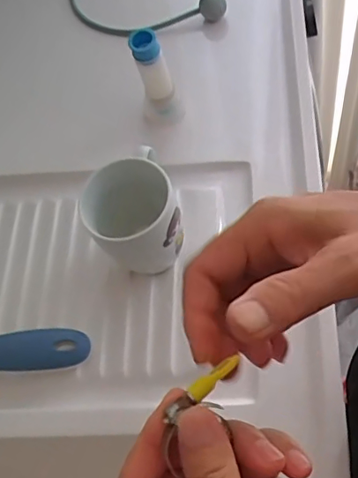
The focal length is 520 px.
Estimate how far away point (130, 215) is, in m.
0.432
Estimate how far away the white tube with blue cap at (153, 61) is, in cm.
52.7
